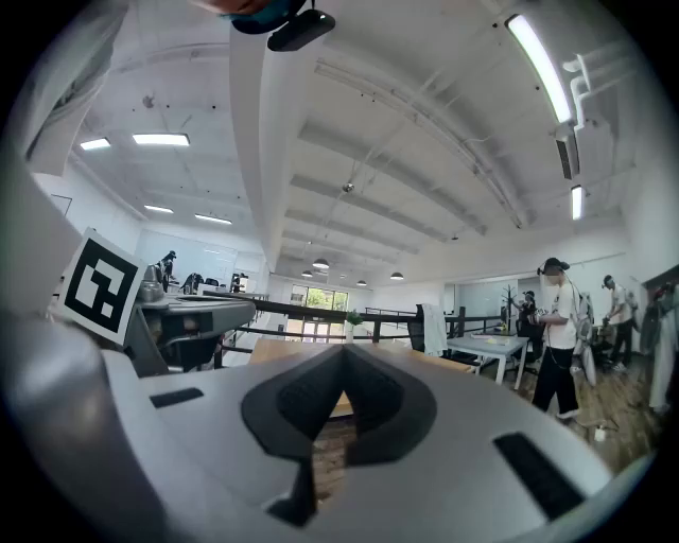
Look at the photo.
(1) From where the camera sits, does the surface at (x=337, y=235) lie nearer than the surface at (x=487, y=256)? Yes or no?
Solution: no
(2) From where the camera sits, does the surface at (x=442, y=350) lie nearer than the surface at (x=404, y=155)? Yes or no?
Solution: yes
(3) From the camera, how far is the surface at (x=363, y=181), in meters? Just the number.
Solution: 3.30
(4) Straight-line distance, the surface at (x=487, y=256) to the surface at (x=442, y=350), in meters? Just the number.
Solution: 4.70
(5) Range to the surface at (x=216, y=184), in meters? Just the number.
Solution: 3.54
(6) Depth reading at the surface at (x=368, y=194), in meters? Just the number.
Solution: 3.75
